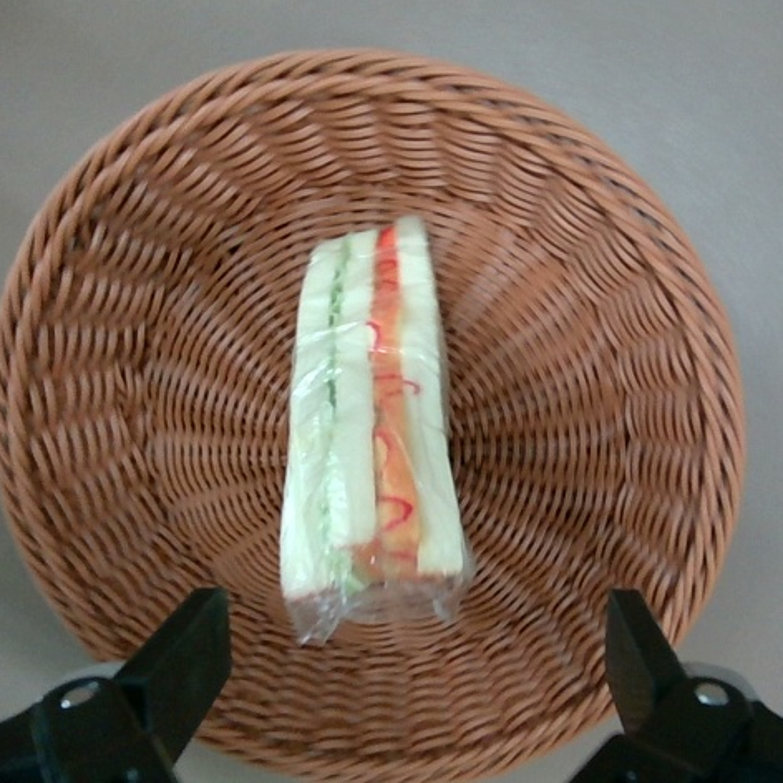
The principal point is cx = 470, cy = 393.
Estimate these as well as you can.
Prompt: Relative to the camera, where is the sandwich? Axes are x right, y down, z forward; units are centimeters.
Response: (-3.1, 0.8, 20.1)

